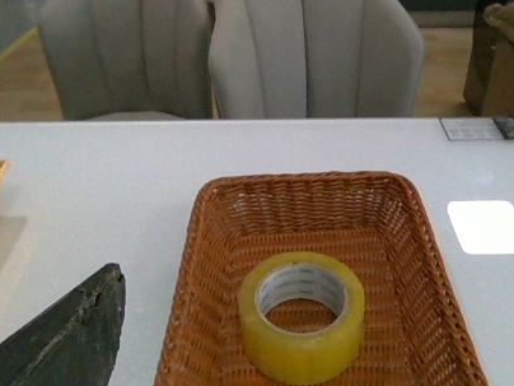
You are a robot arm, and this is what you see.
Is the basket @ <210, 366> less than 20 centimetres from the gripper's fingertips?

No

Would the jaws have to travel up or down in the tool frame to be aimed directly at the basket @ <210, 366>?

Down

